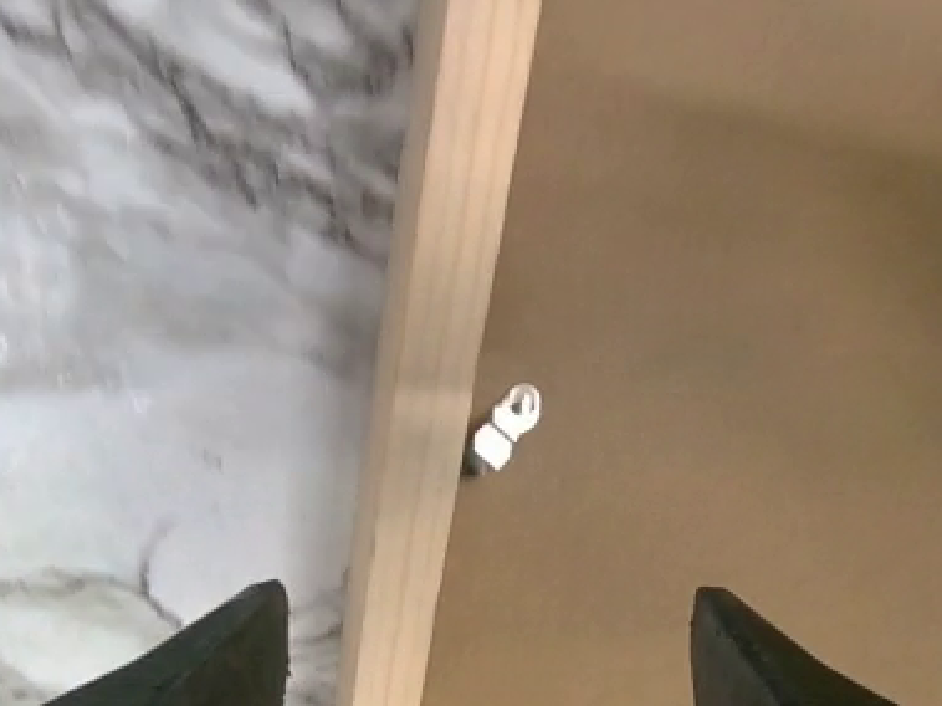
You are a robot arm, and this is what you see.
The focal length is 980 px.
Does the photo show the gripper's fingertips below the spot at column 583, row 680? No.
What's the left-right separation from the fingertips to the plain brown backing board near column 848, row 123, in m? About 0.067 m to the right, I think.
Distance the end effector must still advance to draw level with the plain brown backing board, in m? 0.091 m more.
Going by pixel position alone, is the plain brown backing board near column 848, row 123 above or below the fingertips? The plain brown backing board near column 848, row 123 appears above the fingertips in the shot.
